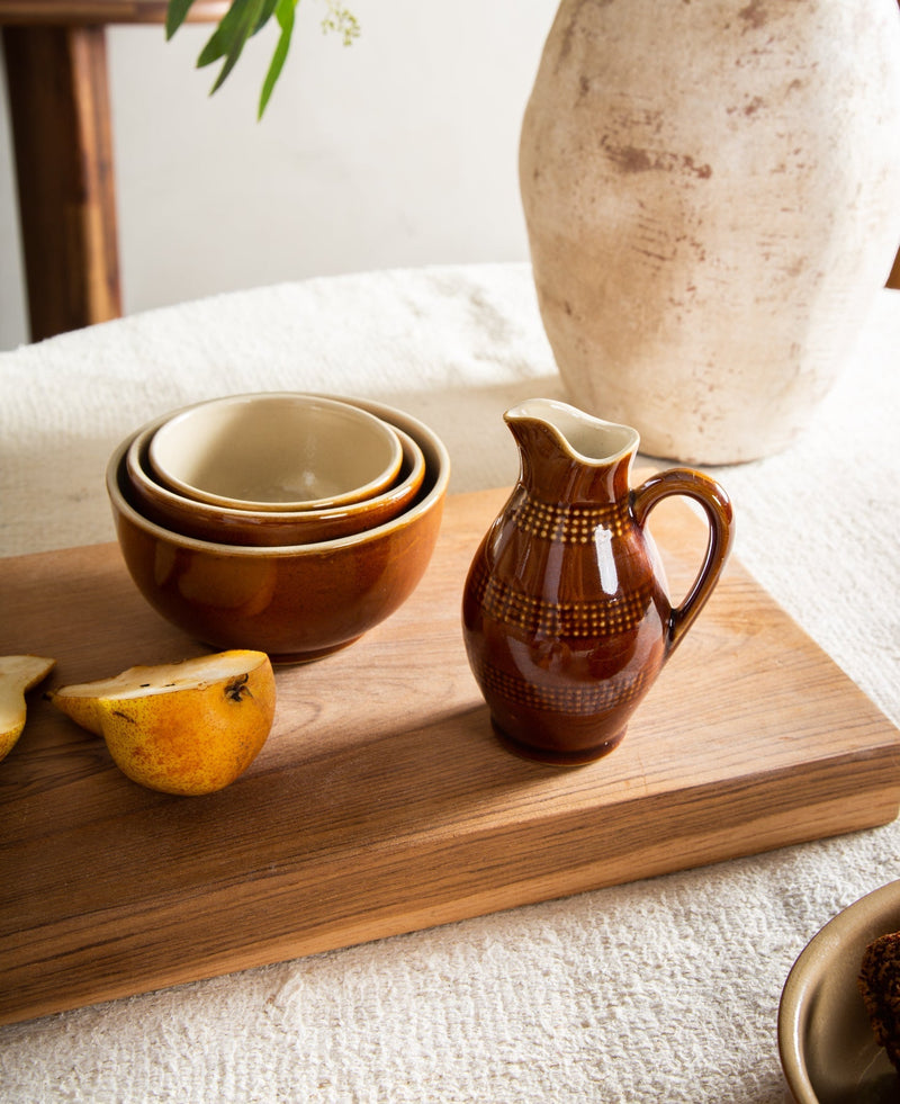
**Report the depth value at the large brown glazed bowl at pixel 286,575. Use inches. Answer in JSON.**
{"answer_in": 27.4}

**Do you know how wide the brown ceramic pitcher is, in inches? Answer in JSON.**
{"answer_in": 3.6}

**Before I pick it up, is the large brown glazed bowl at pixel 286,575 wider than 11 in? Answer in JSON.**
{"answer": false}

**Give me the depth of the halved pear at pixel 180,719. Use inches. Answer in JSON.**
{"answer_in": 25.6}

